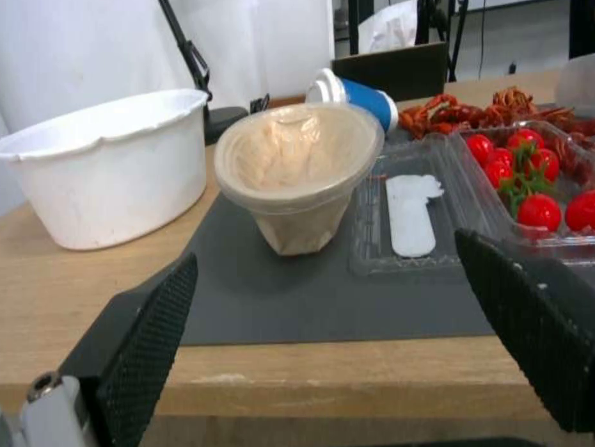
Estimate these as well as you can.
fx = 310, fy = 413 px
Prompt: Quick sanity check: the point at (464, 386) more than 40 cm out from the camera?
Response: no

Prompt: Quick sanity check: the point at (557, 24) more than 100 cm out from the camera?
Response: yes

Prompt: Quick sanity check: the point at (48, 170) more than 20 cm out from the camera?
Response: yes

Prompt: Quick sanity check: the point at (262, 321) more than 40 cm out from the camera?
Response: no

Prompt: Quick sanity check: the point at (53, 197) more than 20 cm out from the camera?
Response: yes

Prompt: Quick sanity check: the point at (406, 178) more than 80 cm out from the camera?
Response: no

